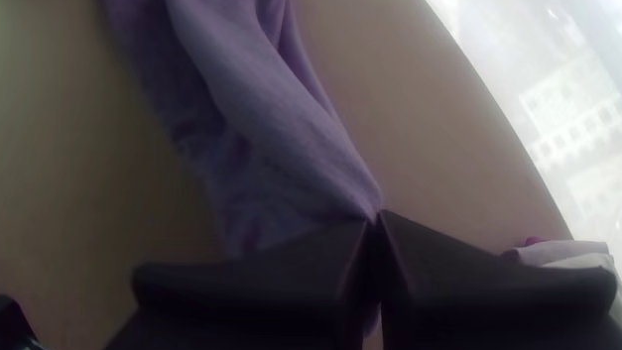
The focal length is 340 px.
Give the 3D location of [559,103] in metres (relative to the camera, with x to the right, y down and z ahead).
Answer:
(0.500, -0.135, 0.549)

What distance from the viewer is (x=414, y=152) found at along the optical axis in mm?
368

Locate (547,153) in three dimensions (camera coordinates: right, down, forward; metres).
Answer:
(0.502, -0.034, 0.605)

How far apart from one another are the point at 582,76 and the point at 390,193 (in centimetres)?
50.7

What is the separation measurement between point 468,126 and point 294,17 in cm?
26.7

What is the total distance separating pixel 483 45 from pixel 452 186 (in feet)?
1.531

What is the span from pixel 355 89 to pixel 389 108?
0.045 metres

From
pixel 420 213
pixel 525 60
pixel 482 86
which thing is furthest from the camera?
pixel 525 60

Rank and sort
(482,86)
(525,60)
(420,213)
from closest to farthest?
(420,213), (482,86), (525,60)

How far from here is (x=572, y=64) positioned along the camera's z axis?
0.496m

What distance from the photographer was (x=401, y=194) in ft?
1.121

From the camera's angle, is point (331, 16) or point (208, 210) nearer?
point (208, 210)

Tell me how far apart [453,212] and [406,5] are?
33.0 cm

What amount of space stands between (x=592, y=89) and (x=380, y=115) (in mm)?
481

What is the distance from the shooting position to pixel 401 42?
430mm

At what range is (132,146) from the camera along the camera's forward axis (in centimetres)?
26.8

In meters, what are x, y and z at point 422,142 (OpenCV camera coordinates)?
(0.128, -0.037, 0.378)

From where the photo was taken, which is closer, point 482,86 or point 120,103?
point 120,103

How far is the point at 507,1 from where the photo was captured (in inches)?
22.10

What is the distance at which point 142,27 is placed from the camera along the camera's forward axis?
27.8 centimetres

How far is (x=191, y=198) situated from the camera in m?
0.272

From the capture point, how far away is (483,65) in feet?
2.195

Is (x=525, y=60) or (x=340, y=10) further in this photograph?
(x=525, y=60)
